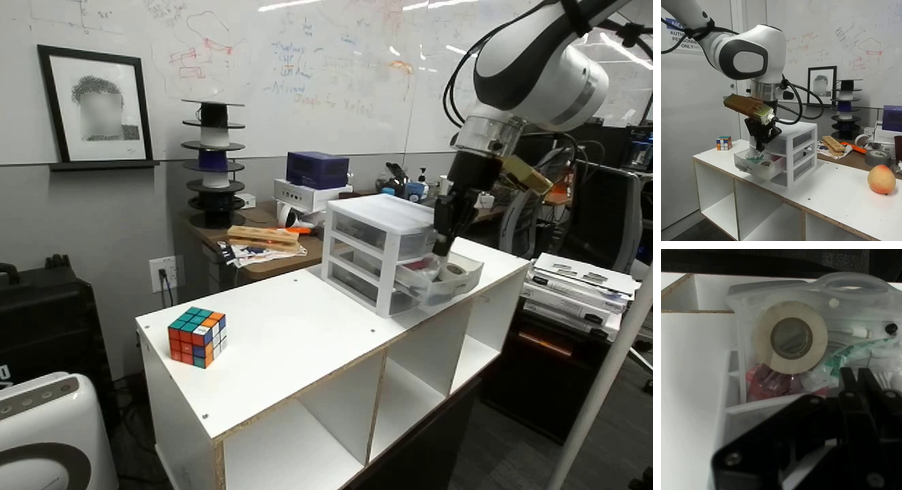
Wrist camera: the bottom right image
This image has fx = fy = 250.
Give an estimate of the distance between the masking tape seen at (792, 309) and the point at (895, 313). Answer in mm. A rough figure will do. Reply in plain English. Answer: Measured point to point, the masking tape seen at (792, 309) and the point at (895, 313) are 91 mm apart.
Guess how far the red packet seen at (763, 388) is from the lens. Answer in mm. A rough figure will do. Reply in plain English. Answer: From the lens, the red packet seen at (763, 388) is about 206 mm away.
Do you think the point at (900, 272) or the drawer seen at (873, 305) is closer to the camera? Reply in plain English. Answer: Between the point at (900, 272) and the drawer seen at (873, 305), the one more in the foreground is the drawer seen at (873, 305).
Estimate the real-world distance between the red packet seen at (763, 388) and the drawer seen at (873, 305). Answer in mm. A rough figure will do. Reply in plain English. Answer: A straight line from the red packet seen at (763, 388) to the drawer seen at (873, 305) would be 111 mm long.
Okay, how far behind the point at (828, 409) does the masking tape seen at (792, 309) sit? Answer in mm. A rough figure will do. Reply in plain English. Answer: The depth gap between the point at (828, 409) and the farther masking tape seen at (792, 309) is 55 mm.
Looking at this photo, is the point at (760, 366) farther from the camera than the point at (673, 405)? (yes/no) Answer: no
Based on this photo, what's the distance between the point at (697, 386) and the point at (828, 409)? Answer in mm. A rough figure will do. Reply in plain English. Answer: The actual distance between the point at (697, 386) and the point at (828, 409) is close to 202 mm.
For the point at (733, 344) and the point at (895, 313), which is farther from the camera? Reply in plain English. Answer: Of the pair the point at (733, 344) and the point at (895, 313), the one farther out is the point at (733, 344).
